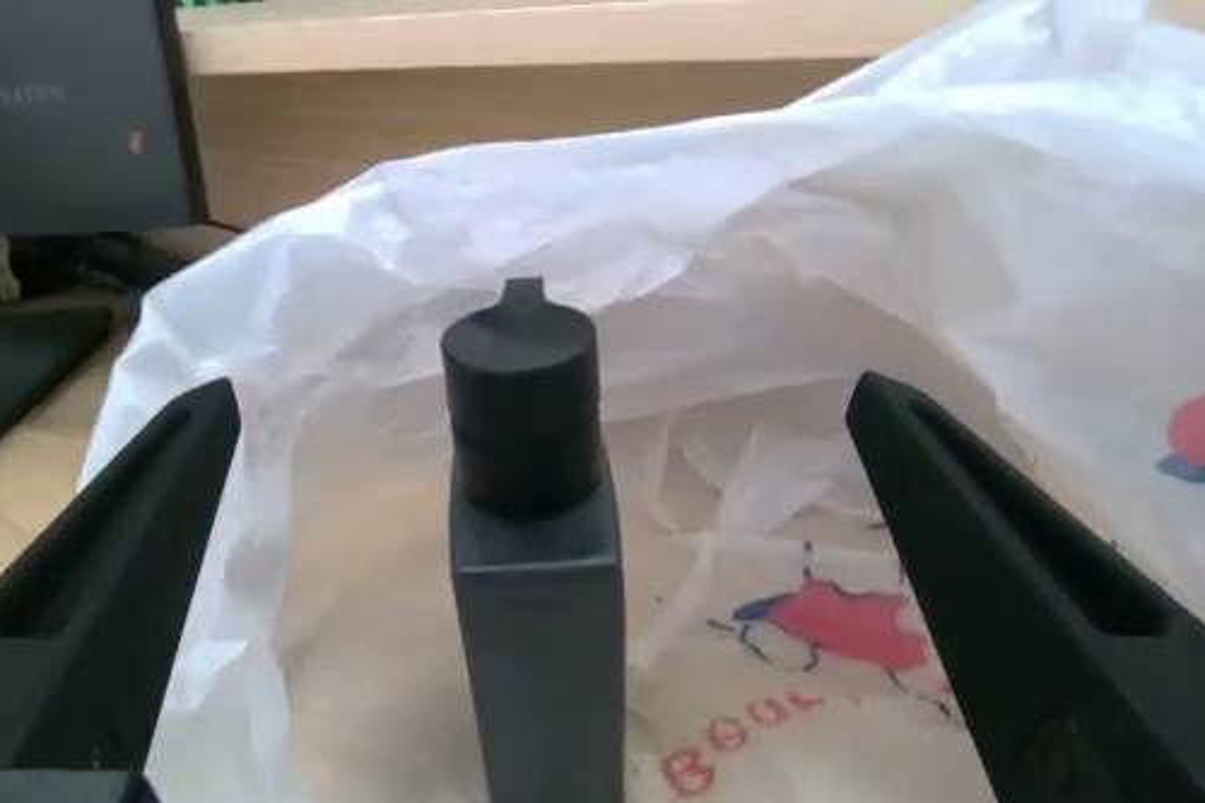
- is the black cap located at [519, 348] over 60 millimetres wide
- no
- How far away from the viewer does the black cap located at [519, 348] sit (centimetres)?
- approximately 14.8 centimetres
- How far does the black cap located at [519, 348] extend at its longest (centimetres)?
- approximately 5.1 centimetres
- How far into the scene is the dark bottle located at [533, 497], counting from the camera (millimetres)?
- approximately 154 millimetres
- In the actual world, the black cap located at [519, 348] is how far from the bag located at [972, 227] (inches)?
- approximately 4.4 inches
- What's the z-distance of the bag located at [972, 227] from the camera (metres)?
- approximately 0.177 metres
